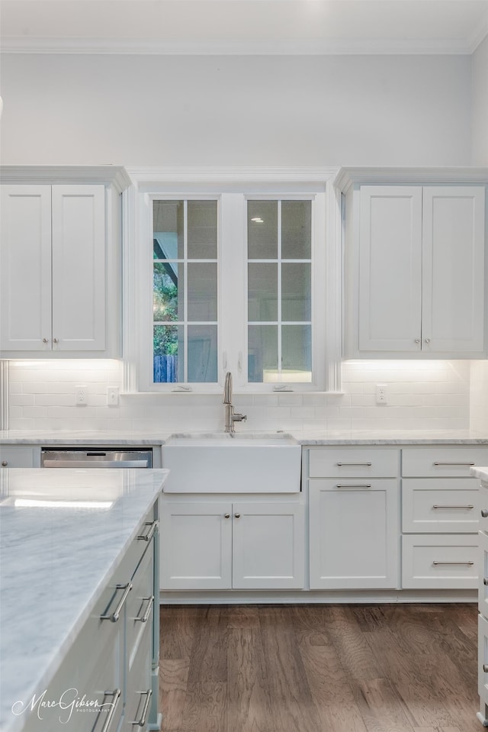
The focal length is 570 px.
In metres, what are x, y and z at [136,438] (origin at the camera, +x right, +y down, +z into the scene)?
(-0.59, 0.40, 3.11)

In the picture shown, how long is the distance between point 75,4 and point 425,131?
89.8 inches

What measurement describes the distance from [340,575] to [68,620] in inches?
98.8

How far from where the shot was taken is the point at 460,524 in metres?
3.13

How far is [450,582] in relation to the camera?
3.12 meters

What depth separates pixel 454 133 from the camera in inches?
145

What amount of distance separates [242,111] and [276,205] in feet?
2.09

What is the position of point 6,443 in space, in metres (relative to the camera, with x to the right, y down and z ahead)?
(-1.30, 0.42, 3.09)

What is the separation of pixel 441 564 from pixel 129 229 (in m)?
2.74

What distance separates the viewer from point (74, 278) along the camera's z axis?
3.31 metres

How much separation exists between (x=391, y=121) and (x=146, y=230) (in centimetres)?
175

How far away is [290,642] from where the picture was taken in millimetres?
2703

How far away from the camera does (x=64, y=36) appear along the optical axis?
359 cm

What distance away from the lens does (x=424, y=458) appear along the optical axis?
314 cm

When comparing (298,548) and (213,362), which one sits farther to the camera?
(213,362)

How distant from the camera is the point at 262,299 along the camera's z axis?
372 centimetres

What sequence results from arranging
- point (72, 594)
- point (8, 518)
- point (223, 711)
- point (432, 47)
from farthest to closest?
1. point (432, 47)
2. point (223, 711)
3. point (8, 518)
4. point (72, 594)

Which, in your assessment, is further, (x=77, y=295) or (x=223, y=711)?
(x=77, y=295)

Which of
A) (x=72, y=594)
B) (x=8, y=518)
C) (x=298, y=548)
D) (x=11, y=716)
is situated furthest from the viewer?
(x=298, y=548)

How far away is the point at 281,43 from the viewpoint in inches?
143

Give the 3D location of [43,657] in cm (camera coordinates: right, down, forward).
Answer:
(-27, 39, 75)

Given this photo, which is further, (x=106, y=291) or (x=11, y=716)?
(x=106, y=291)

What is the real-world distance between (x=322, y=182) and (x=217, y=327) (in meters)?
1.16
